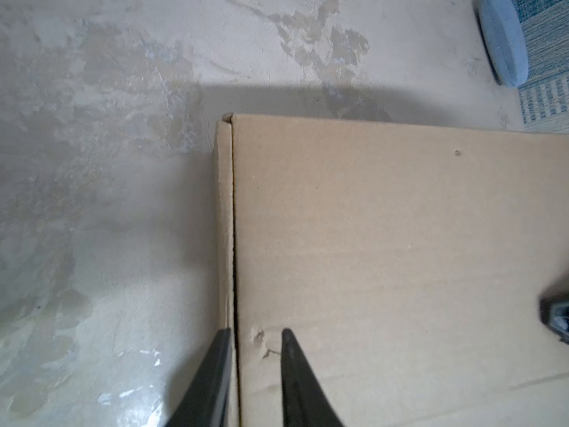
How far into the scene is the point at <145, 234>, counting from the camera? 0.142 m
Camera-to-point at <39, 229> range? 0.113 m
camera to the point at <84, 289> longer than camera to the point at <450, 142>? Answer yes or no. no
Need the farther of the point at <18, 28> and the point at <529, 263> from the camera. the point at <529, 263>
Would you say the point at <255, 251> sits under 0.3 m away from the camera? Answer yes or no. yes
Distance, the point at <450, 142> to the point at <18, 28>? 0.292 m
